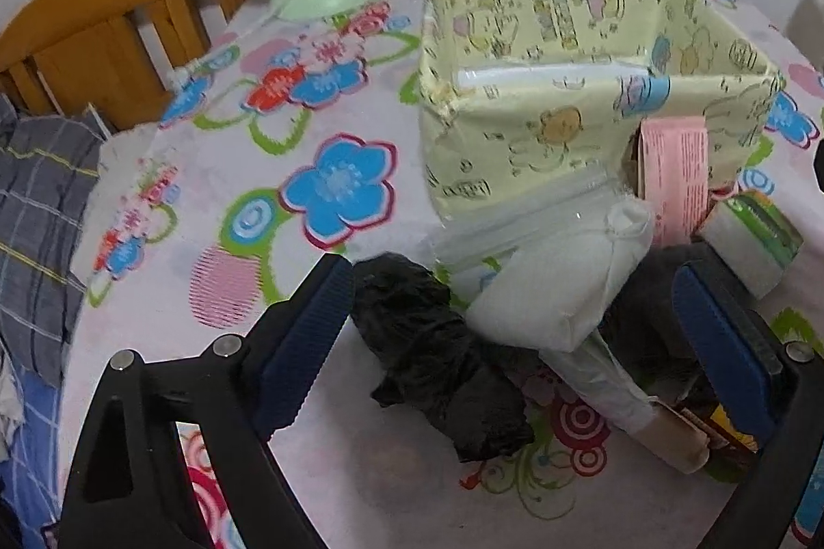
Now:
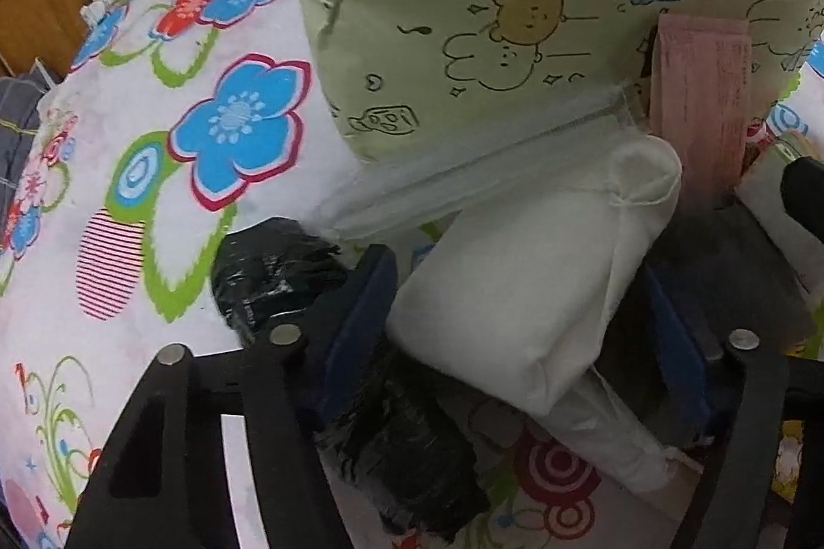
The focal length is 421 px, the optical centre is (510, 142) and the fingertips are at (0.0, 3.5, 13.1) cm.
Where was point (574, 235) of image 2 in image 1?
[586, 257]
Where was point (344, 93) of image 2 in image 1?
[446, 172]
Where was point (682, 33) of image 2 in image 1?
[657, 131]
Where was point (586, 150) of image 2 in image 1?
[594, 207]
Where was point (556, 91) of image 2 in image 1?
[577, 171]
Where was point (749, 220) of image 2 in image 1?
[711, 252]
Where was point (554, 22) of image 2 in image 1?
[576, 130]
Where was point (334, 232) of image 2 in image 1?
[434, 260]
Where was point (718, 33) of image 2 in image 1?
[682, 128]
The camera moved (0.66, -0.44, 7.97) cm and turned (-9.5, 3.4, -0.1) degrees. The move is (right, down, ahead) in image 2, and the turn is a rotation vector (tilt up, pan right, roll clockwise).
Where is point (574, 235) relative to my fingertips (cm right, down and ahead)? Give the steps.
Same point in image 1: (586, 257)
Lens distortion: too large to triangulate
Estimated depth ≈ 10.0 cm
Right of the camera = (x - centre x) · depth / focal length = (574 - 510) · 10.0 / 421 = 1.5 cm
Down from the camera = (y - centre y) · depth / focal length = (235 - 142) · 10.0 / 421 = 2.2 cm
Offset = (right, down, depth) - fingertips = (1.5, 2.2, 10.0) - (0.0, 3.5, 13.1) = (1.5, -1.3, -3.1) cm
Between the fingers? no
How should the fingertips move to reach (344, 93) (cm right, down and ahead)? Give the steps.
Same point in image 1: (446, 172)
Lens distortion: too large to triangulate
Estimated depth ≈ 12.1 cm
Right of the camera ≈ -5.1 cm
Down from the camera ≈ -1.5 cm
Offset = (right, down, depth) - fingertips = (-5.1, -1.5, 12.1) - (0.0, 3.5, 13.1) = (-5.1, -5.0, -1.0) cm
Between the fingers? no
